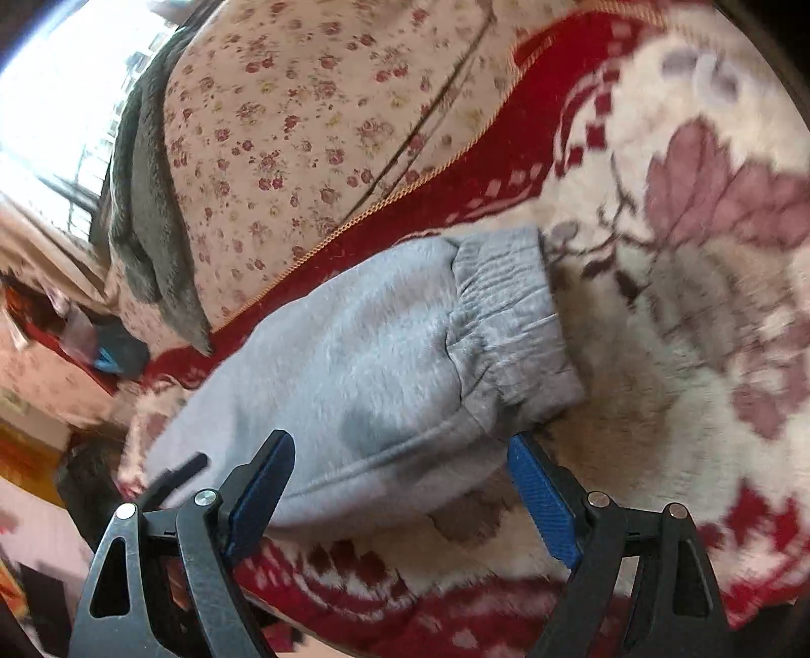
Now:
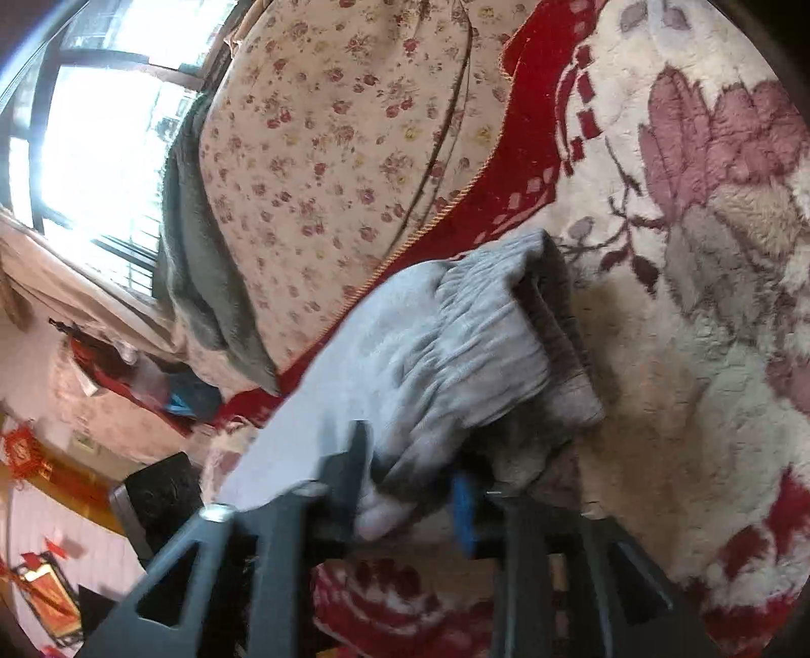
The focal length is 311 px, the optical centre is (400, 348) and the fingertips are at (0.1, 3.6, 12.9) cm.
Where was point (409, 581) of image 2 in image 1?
[372, 566]
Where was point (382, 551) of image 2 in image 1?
[342, 535]
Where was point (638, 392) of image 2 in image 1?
[611, 393]
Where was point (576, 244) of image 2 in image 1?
[560, 245]
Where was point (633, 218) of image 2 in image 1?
[622, 235]
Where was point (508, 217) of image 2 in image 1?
[484, 203]
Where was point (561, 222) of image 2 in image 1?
[545, 220]
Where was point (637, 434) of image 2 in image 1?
[607, 429]
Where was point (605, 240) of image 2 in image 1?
[589, 247]
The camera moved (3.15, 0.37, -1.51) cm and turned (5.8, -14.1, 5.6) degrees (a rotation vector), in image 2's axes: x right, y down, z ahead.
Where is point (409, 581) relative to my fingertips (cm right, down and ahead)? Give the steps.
Same point in image 1: (372, 566)
Lens distortion: large, but it has little effect on this depth
With the camera's turn undone = (372, 566) rotated by (-5.8, 14.1, -5.6) degrees = (475, 619)
Disparity in x = 475 - 409 = 66 px
Pixels from centre = 475 - 400 = 75 px
Depth = (focal length · move right - pixels from centre · move ahead) / disparity = (311 · 3.15 - 75 · (-1.51)) / 66 = (979.65 - (-113.25)) / 66 = 1092.9 / 66 = 16.6 cm
Right of the camera ≈ 0.6 cm
Down from the camera ≈ 15.7 cm
Offset = (right, down, depth) - fingertips = (0.6, 15.7, 16.6) - (0.1, 3.6, 12.9) = (0.5, 12.1, 3.7) cm
Would the fingertips close on that exact spot? no
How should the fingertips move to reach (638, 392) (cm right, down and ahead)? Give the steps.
Same point in image 1: (611, 393)
Lens distortion: large, but it has little effect on this depth
With the camera's turn undone = (611, 393) rotated by (-5.8, 14.1, -5.6) degrees = (761, 410)
Disparity in x = 761 - 638 = 123 px
Pixels from centre = 761 - 400 = 361 px
Depth = (focal length · move right - pixels from centre · move ahead) / disparity = (311 · 3.15 - 361 · (-1.51)) / 123 = (979.65 - (-545.11)) / 123 = 1524.76 / 123 = 12.4 cm
Right of the camera ≈ 12.2 cm
Down from the camera ≈ 2.2 cm
Offset = (right, down, depth) - fingertips = (12.2, 2.2, 12.4) - (0.1, 3.6, 12.9) = (12.1, -1.4, -0.5) cm
Would the fingertips close on that exact spot? no
